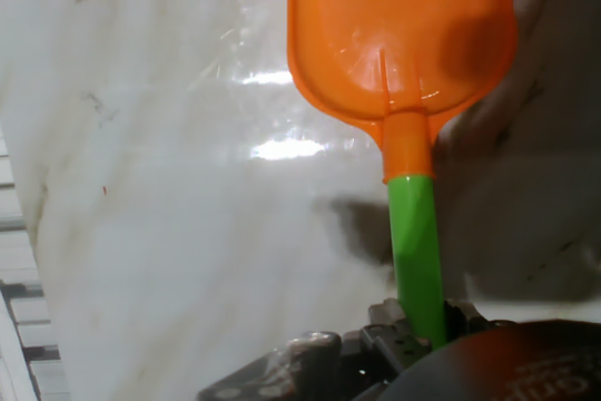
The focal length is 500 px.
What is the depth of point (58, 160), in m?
0.299
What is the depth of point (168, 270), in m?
0.313
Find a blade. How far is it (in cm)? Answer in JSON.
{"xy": [402, 56], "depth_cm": 19.2}
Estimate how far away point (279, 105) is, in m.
0.284
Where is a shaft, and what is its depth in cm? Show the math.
Location: (417, 256)
Endpoints: (394, 264), (438, 260)
Apparent size = √((438 − 394)² + (264 − 260)²) = 44 px
Physical size ≈ 1.6 cm
Depth = focal length × physical size ÷ apparent size = 500 × 1.6 ÷ 44 = 18.2 cm
